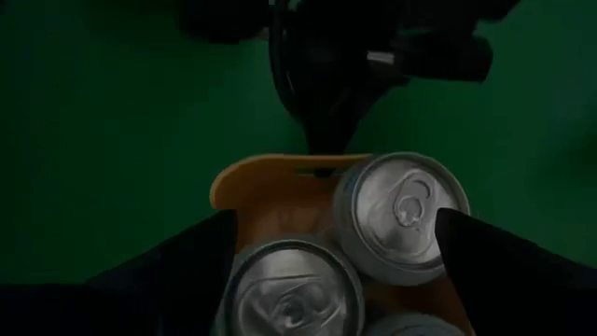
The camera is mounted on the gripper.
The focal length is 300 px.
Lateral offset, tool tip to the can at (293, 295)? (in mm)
Left by 13 mm.
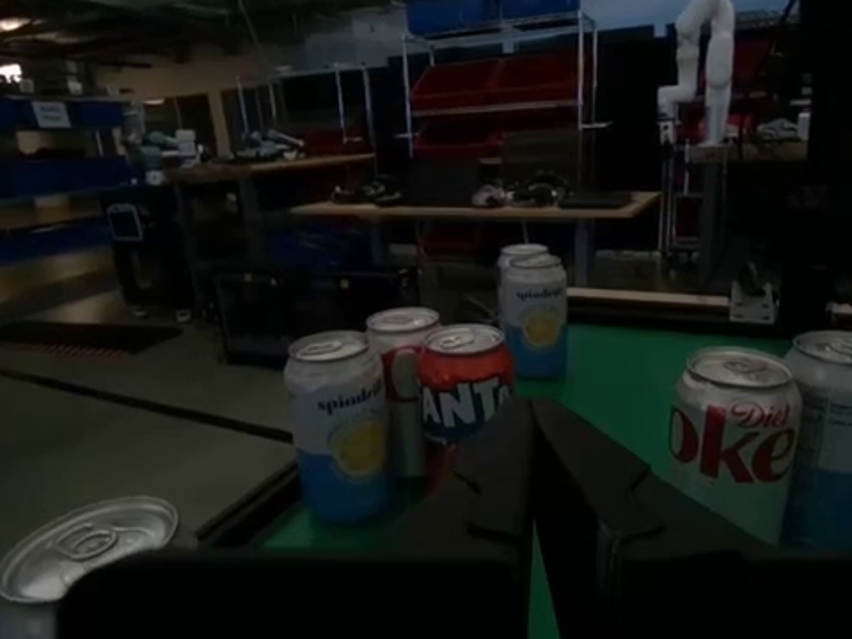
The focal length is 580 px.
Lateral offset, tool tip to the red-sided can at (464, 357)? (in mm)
Left by 15 mm.
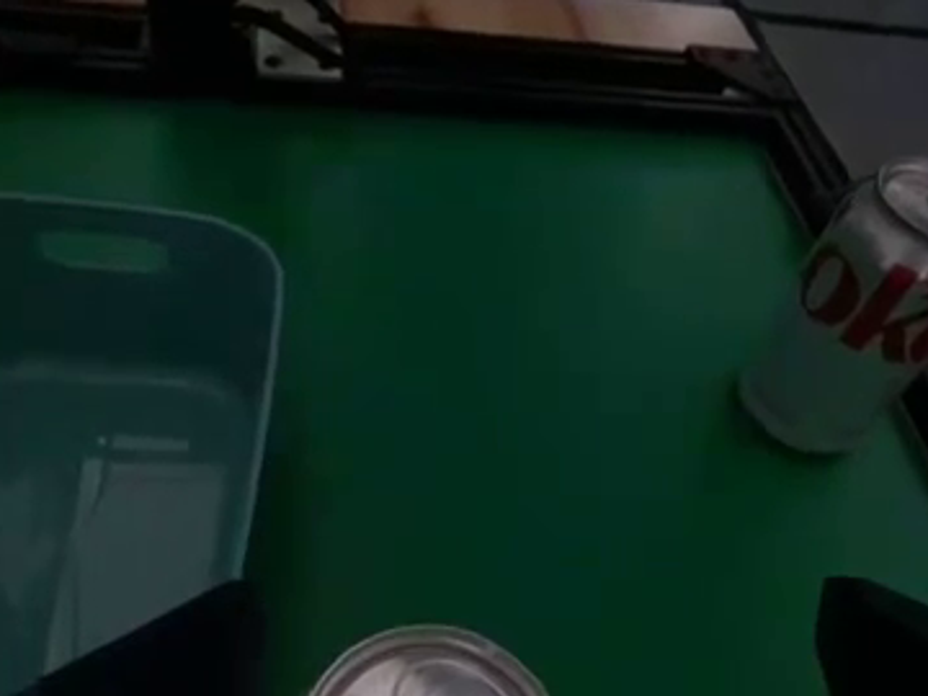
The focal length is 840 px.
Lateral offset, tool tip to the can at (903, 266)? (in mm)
Right by 168 mm.
